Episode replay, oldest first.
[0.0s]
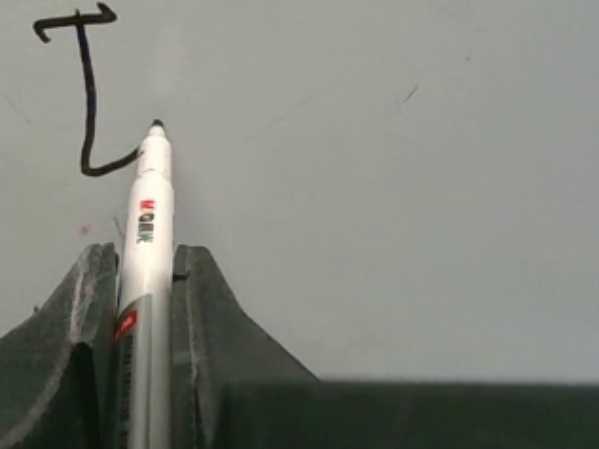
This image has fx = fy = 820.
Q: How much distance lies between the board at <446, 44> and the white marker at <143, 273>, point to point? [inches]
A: My estimate is 4.3 inches.
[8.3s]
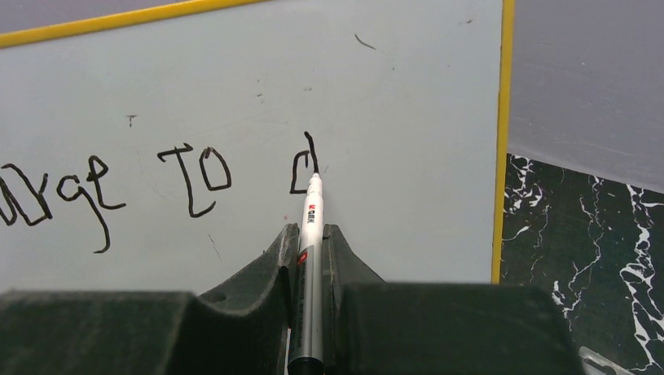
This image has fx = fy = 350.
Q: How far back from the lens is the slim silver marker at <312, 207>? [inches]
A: Looks like 6.7 inches.
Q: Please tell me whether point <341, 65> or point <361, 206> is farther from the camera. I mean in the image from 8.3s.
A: Probably point <361, 206>.
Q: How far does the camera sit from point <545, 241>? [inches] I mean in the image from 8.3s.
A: Around 14.8 inches.
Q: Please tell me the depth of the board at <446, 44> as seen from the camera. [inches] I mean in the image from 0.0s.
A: Its depth is about 8.3 inches.
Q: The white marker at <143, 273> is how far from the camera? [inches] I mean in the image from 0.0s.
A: Somewhere near 5.6 inches.
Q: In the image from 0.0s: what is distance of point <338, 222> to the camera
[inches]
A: Looks like 9.2 inches.
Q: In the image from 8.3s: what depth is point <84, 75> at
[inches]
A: 7.1 inches, roughly.
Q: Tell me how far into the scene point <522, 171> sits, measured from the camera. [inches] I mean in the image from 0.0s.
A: That's 9.1 inches.
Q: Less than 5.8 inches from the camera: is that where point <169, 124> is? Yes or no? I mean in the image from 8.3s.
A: no
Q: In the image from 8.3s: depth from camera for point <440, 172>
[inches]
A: I'd estimate 8.2 inches.
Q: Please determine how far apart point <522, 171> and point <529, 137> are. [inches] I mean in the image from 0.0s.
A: Approximately 0.4 inches.
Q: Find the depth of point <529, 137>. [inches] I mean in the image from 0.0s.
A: Somewhere near 8.9 inches.
